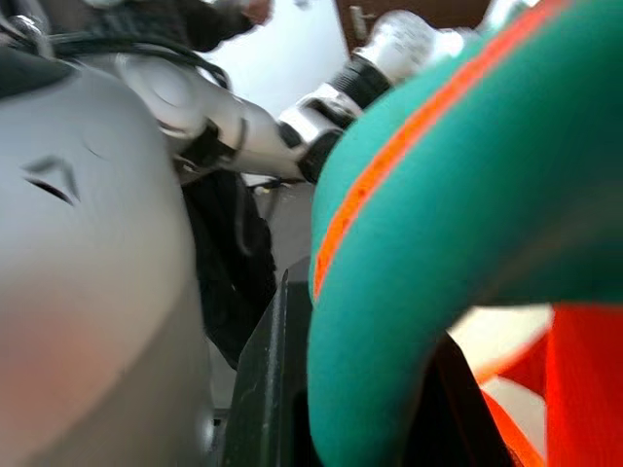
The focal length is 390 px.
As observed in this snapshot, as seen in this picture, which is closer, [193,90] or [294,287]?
[294,287]

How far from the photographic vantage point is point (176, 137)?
259 mm

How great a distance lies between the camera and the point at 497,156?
0.046 metres

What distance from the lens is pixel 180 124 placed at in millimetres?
258

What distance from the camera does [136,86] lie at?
23.4 cm

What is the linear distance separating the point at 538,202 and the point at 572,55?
1.7cm

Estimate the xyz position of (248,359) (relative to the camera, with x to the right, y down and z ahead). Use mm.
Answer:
(-10, 22, 65)

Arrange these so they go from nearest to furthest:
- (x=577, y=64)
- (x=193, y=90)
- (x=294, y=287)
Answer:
1. (x=577, y=64)
2. (x=294, y=287)
3. (x=193, y=90)

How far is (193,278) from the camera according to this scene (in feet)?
0.739

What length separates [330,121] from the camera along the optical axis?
1.159ft

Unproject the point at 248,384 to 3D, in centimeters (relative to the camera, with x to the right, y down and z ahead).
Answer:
(-0.9, 2.5, 6.2)

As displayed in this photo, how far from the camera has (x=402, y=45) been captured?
34.2cm

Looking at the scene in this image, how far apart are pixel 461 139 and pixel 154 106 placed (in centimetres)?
23.7

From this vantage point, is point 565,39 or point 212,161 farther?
point 212,161

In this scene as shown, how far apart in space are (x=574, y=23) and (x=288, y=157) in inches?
12.13

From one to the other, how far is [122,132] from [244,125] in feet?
0.449

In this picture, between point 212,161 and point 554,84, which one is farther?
point 212,161

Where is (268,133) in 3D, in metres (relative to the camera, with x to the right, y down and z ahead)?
(-0.033, -0.085, 0.331)

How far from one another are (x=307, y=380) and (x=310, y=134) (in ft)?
1.012

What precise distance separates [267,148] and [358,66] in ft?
0.379

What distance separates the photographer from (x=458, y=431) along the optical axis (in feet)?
0.191

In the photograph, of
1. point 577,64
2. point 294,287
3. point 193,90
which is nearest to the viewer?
point 577,64

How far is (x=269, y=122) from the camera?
33.4 cm
